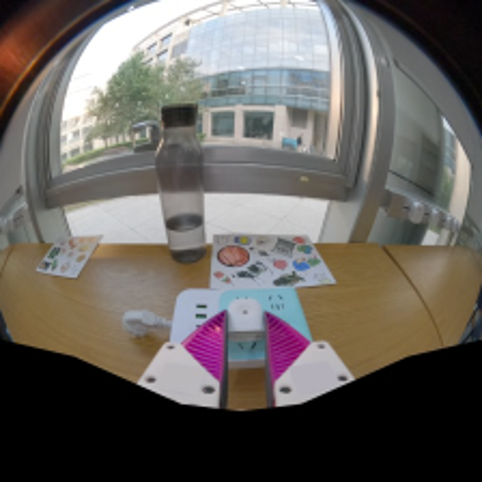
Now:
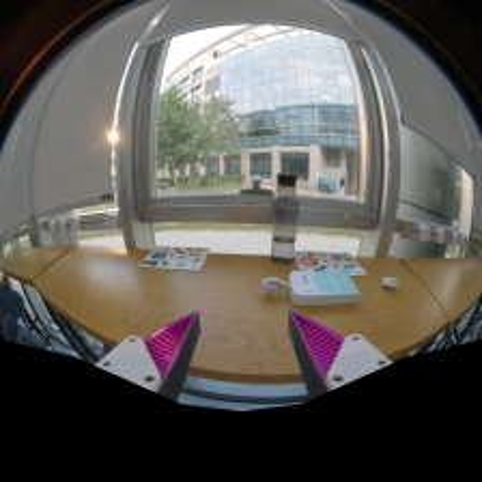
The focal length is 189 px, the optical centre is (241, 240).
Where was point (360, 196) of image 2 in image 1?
[328, 150]
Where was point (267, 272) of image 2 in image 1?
[157, 280]
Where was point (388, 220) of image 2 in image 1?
[373, 190]
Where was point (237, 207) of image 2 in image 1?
[128, 173]
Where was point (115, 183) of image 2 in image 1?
[22, 174]
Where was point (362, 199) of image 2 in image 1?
[331, 153]
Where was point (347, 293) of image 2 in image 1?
hidden
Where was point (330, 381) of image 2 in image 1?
on the gripper
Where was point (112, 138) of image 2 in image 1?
out of view
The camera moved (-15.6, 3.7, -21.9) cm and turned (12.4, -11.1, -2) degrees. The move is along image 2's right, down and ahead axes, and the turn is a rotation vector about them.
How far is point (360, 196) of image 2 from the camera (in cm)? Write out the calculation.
In image 1: (328, 150)
Lens distortion: too large to triangulate
Estimated depth ≈ 59.2 cm
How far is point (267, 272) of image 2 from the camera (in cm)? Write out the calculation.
In image 1: (157, 280)
Lens distortion: too large to triangulate
Estimated depth ≈ 49.9 cm
